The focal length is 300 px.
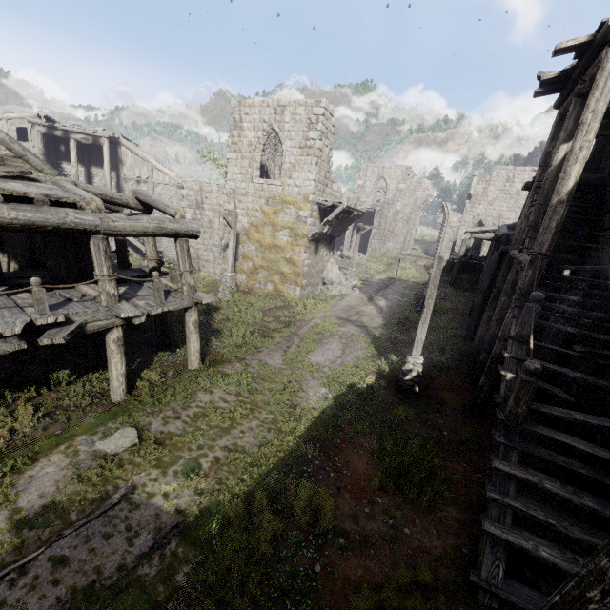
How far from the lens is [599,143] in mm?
12102

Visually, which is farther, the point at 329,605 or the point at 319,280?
the point at 319,280

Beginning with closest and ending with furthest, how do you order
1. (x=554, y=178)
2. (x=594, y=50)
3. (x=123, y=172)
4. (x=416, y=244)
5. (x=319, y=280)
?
(x=594, y=50) → (x=554, y=178) → (x=319, y=280) → (x=123, y=172) → (x=416, y=244)

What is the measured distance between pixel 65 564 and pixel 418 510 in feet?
20.5

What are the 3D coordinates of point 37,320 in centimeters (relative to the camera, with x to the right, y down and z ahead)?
(-570, 34, 650)

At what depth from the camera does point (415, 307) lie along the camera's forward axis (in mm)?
20375

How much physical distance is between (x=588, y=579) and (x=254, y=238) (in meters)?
19.3

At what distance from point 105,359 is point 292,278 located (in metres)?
11.2

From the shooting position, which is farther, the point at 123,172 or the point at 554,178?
the point at 123,172

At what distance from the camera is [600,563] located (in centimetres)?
202

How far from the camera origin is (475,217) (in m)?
35.0

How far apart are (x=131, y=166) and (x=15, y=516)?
91.9 feet

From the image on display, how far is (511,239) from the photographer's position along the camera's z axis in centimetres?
1412

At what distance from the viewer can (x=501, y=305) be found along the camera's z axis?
10.9m

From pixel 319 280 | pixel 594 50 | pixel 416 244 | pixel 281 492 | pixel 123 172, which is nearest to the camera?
pixel 281 492

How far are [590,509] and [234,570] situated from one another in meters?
5.95

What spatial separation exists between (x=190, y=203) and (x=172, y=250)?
769cm

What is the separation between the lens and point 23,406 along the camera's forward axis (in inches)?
316

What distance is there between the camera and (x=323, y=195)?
19.3 metres

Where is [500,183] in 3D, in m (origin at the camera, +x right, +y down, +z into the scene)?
(21.43, -13.30, 33.38)

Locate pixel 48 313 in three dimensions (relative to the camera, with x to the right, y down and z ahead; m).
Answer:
(-5.84, 0.18, 6.93)

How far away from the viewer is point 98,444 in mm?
6504

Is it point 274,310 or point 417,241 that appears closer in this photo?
point 274,310
